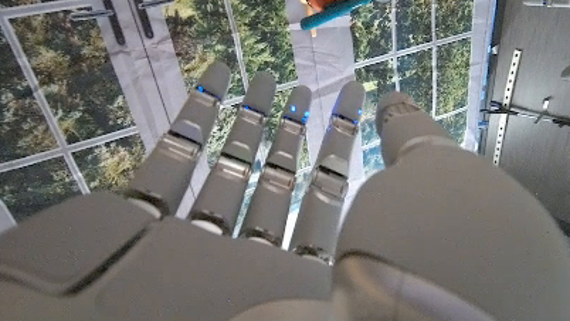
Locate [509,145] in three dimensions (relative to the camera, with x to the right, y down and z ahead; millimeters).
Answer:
(1462, -89, 1952)

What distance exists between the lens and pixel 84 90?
551 mm

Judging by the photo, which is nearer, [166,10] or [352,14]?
[166,10]

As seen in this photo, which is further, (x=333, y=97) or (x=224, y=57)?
(x=333, y=97)

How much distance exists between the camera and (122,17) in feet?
1.766

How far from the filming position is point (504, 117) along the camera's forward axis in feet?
6.293

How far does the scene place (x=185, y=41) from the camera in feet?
1.924

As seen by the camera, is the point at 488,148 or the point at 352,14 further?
the point at 488,148

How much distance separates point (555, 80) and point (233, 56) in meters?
1.851

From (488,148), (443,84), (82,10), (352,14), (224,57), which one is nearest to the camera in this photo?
(82,10)

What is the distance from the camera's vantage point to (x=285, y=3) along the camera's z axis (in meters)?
0.639

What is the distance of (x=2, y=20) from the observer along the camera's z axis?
489mm

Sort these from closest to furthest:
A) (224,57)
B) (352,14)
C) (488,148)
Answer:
1. (224,57)
2. (352,14)
3. (488,148)

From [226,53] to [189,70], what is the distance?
0.251 ft

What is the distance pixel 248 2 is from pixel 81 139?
379mm

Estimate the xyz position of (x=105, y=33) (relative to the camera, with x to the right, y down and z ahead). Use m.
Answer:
(-0.292, -0.192, 0.539)

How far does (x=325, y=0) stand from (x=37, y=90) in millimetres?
475

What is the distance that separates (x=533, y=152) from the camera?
6.013ft

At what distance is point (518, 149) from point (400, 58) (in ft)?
5.411

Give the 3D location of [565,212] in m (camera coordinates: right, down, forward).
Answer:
(1.687, 0.288, 1.783)

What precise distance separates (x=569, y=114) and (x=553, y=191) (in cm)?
46.3

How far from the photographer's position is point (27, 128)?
541mm

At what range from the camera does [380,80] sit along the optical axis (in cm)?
78.4
